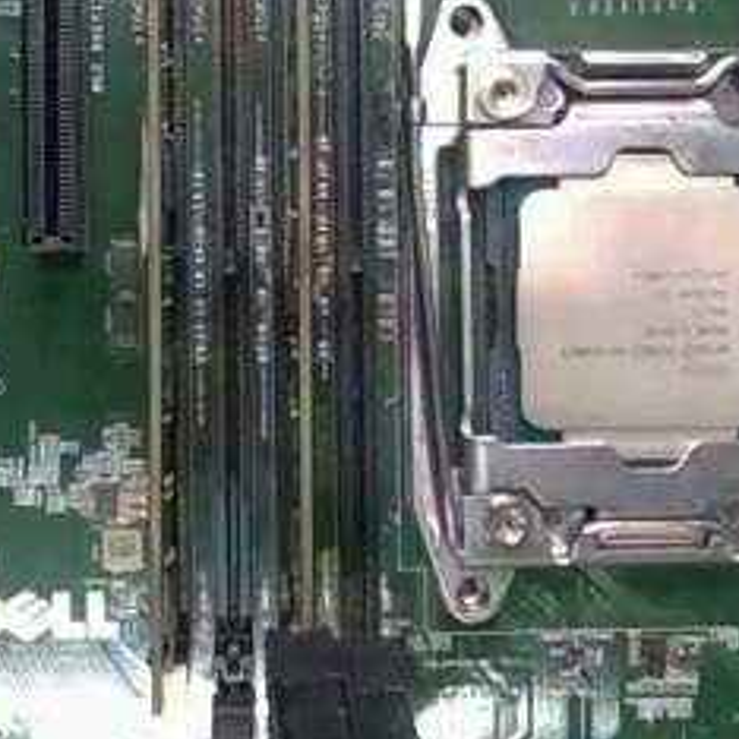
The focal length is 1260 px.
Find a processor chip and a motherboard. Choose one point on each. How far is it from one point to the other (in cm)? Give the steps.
Processor chip: pixel (652, 288), depth: about 20.0 cm
Motherboard: pixel (90, 64), depth: about 20.7 cm
Difference in the image plane: about 9.8 cm
Depth difference = 20.7 - 20.0 = 0.7 cm
Straight-line distance = sqrt(difference in the image plane^2 + depth difference^2) = sqrt(9.8^2 + 0.7^2) = 9.8 cm
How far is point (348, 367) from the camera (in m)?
0.205
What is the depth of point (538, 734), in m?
0.206
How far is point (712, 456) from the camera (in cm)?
20.0
